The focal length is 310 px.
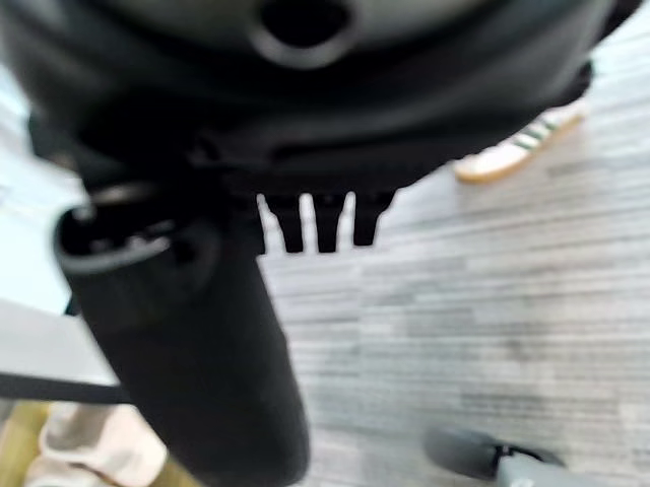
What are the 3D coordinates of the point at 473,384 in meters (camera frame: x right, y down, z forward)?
(0.257, 0.223, 0.521)

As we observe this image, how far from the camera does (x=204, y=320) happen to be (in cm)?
7.0

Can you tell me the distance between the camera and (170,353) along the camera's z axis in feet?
0.235

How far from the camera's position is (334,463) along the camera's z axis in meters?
0.574

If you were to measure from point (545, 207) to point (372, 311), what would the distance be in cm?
38.6

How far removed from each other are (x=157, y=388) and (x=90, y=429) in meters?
0.518

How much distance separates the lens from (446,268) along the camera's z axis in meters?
0.619

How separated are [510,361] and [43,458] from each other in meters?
0.734

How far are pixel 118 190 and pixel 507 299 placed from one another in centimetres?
61.6

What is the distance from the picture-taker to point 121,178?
62 millimetres

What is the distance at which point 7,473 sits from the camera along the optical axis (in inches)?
17.57

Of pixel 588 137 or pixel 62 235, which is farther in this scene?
pixel 588 137

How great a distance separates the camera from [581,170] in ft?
1.866

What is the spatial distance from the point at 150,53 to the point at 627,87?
874 millimetres

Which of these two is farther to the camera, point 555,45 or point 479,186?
point 479,186

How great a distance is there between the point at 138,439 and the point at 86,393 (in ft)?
0.378

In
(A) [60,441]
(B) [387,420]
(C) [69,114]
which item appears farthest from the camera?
(B) [387,420]

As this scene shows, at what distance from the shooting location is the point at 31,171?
3.263ft

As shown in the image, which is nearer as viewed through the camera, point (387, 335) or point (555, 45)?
point (555, 45)

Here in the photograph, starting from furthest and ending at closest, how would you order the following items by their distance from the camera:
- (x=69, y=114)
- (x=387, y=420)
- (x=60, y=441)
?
(x=387, y=420) > (x=60, y=441) > (x=69, y=114)

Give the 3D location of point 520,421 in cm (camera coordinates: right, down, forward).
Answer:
(30.6, 26.1, 47.2)

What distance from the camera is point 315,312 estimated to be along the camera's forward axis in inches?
28.50

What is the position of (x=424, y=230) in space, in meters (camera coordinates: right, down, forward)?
(0.224, -0.049, 0.675)
